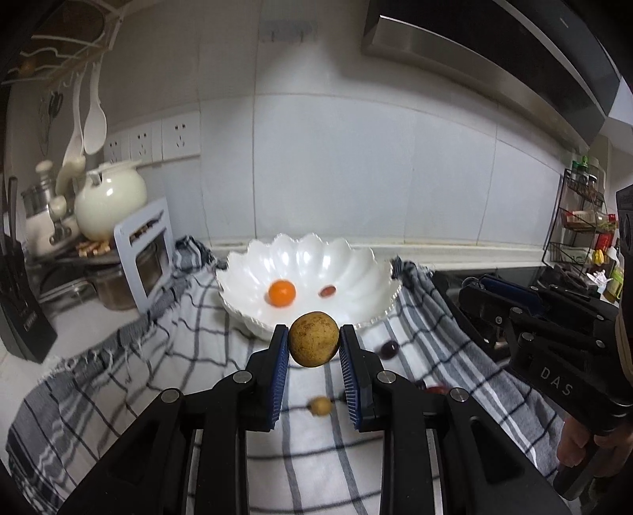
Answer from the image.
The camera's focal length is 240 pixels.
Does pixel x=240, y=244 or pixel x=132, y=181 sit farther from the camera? Pixel x=240, y=244
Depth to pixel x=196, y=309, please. 0.379 metres
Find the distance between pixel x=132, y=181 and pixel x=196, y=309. 0.258 metres
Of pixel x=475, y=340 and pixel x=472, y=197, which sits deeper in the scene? Pixel x=472, y=197
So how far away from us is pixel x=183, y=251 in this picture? 0.446 metres
